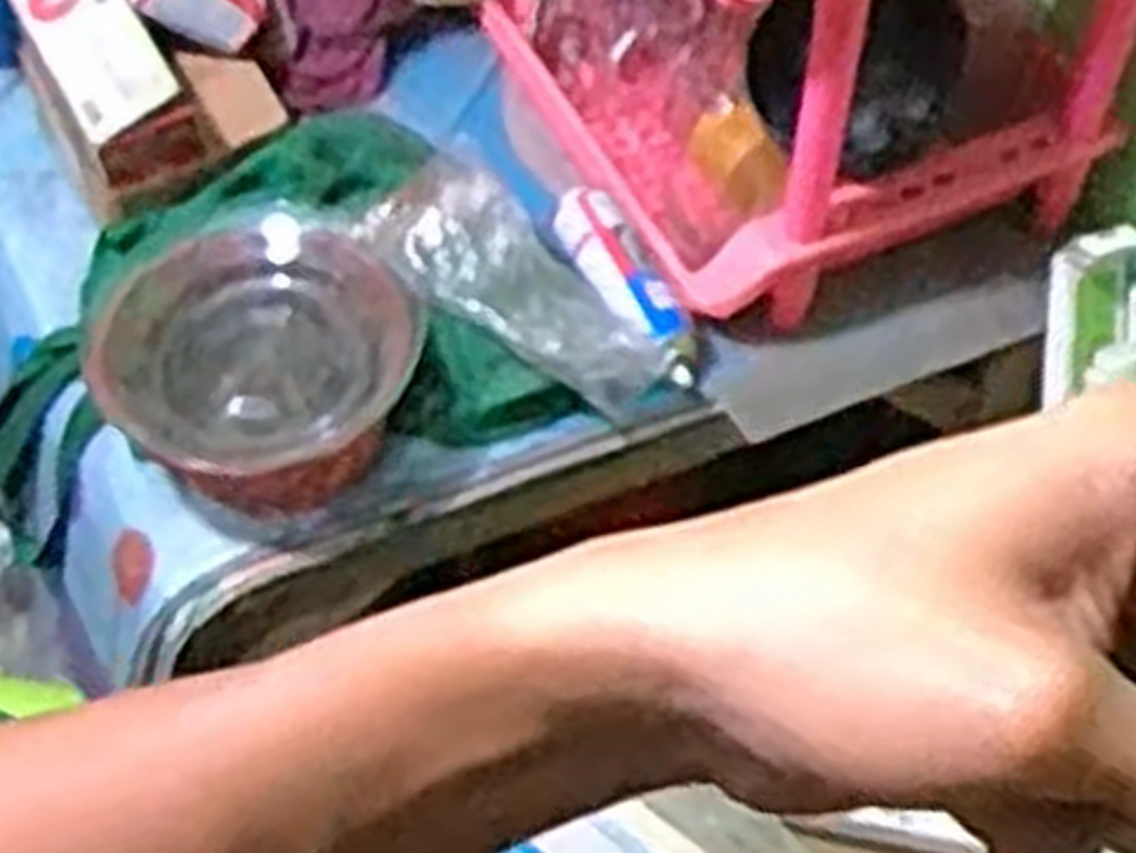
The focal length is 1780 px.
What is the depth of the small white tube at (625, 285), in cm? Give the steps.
Edge pixels: (564, 194), (692, 381)
True span ≈ 15.2 cm
Apparent span = √((692 − 564)² + (381 − 194)²) = 227 px
Distance from the camera = focal length × true span / apparent span = 1780 × 15.2 / 227 = 119.2 cm
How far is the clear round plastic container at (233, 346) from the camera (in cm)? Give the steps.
Edge pixels: (82, 359), (421, 359)
True span ≈ 21.6 cm
Apparent span = 421 − 82 = 339 px
Distance from the camera = focal length × true span / apparent span = 1780 × 21.6 / 339 = 113.4 cm
